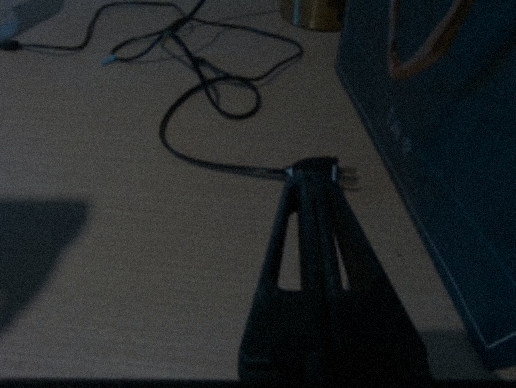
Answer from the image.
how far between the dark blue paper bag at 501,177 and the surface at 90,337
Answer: 10 in
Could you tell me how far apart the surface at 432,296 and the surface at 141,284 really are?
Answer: 8 in
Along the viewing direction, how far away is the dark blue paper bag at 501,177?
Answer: 6 in
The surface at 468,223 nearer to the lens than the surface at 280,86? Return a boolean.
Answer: True
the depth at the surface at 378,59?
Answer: 11 in
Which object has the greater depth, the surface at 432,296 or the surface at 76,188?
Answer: The surface at 76,188
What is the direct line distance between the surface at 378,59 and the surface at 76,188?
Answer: 11 in
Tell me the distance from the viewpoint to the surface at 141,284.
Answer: 9 in
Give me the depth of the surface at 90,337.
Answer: 8 in
